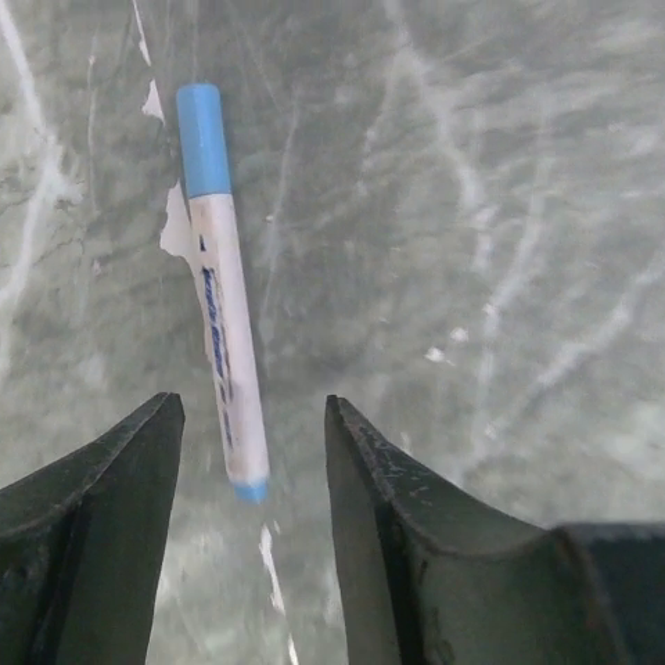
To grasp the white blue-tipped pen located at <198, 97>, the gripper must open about 1.3 cm.
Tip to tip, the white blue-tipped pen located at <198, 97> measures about 12.3 cm.
